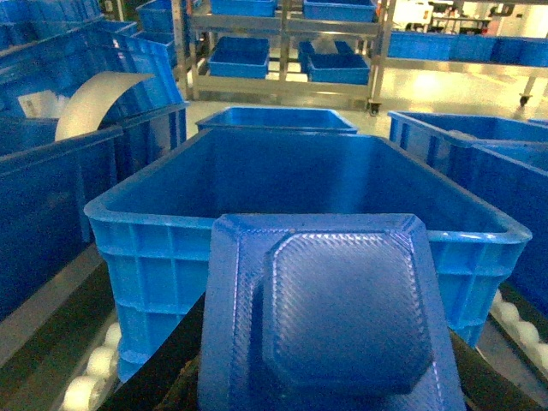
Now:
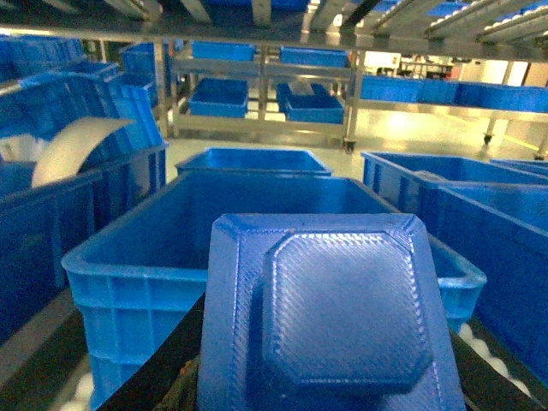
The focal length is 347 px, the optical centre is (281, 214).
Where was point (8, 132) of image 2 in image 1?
[29, 88]
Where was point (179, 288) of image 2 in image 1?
[202, 236]
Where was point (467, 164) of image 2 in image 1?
[504, 124]
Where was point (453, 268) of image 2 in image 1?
[493, 223]
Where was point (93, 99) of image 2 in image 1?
[111, 53]
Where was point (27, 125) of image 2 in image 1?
[47, 81]
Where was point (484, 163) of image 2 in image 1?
[522, 123]
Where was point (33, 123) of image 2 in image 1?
[53, 79]
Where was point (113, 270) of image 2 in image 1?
[135, 218]
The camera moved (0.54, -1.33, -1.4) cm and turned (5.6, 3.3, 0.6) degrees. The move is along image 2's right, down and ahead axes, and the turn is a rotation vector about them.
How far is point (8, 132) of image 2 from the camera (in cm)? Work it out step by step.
In image 1: (29, 88)
Lens distortion: small
With the camera's turn undone = (29, 88) rotated by (-5.6, -3.3, -0.6) degrees = (4, 123)
Shift in y = 123 − 132 = -9 px, too small to triangulate
Depth ≈ 62.3 cm
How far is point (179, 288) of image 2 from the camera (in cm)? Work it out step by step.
In image 1: (202, 236)
Lens distortion: small
With the camera's turn undone = (202, 236) rotated by (-5.6, -3.3, -0.6) degrees = (180, 272)
Shift in y = 272 − 288 = -16 px
Pixels from centre = 272 − 214 = 58 px
Depth = (focal length × move down − pixels from centre × move ahead) / shift = (347 × (-1.33) − 58 × (-1.4)) / (-16) = (-461.51 − (-81.2)) / (-16) = -380.31 / (-16) = 23.8 cm
